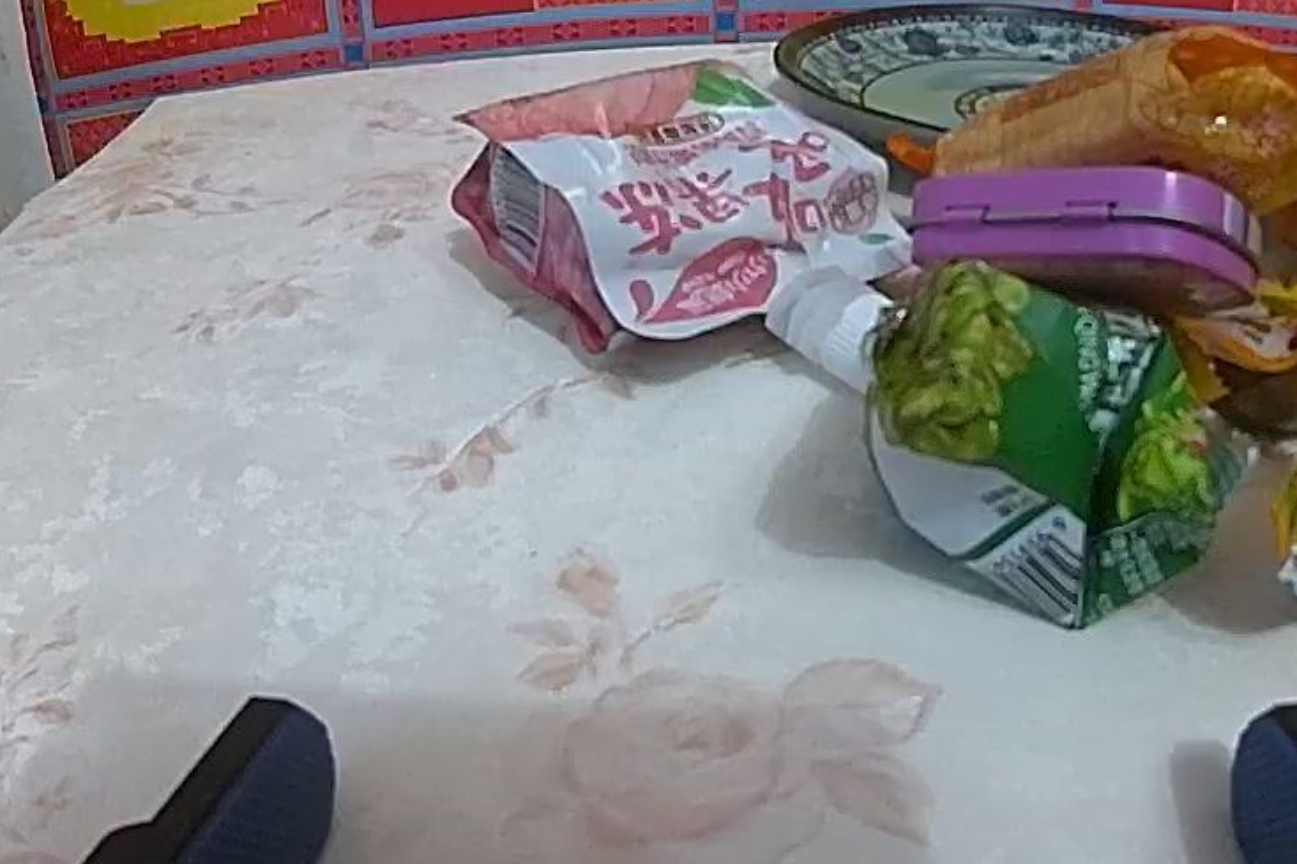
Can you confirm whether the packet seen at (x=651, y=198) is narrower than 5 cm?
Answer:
No
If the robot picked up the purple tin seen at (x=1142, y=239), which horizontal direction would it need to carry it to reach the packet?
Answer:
Left
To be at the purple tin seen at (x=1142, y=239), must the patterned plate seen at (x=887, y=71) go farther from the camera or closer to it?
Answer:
Closer
